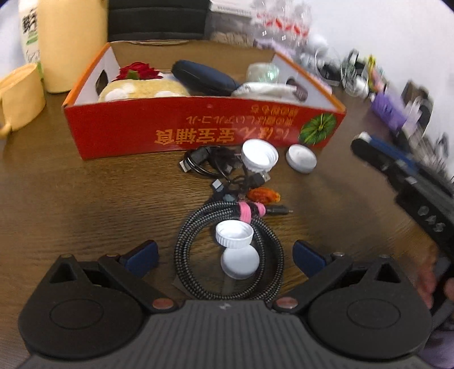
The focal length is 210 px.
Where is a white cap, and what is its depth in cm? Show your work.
Location: (238, 263)
Edge pixels: (238, 248), (243, 279)
Size in pixels = √((243 − 238)² + (279 − 248)²) = 31 px
True size ≈ 2.4 cm
Distance = focal length × true size / size in pixels = 210 × 2.4 / 31 = 16.3 cm
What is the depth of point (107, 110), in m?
0.15
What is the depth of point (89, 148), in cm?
18.2
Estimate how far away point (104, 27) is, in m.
0.24
